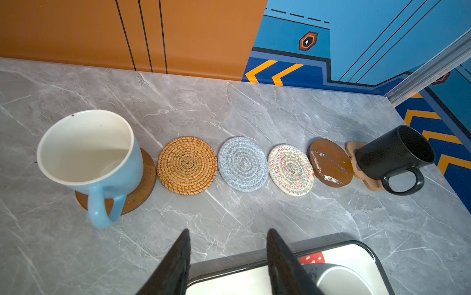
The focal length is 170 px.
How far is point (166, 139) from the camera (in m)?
0.32
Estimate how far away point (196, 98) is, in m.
0.38
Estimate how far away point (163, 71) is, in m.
0.42
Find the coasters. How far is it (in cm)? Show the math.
Pixel: (187, 165)
Endpoints: (157, 165), (217, 165)
Apparent size = 217 - 157 = 60 px
Physical size ≈ 10.5 cm
Distance = focal length · physical size / apparent size = 170 · 10.5 / 60 = 29.8 cm
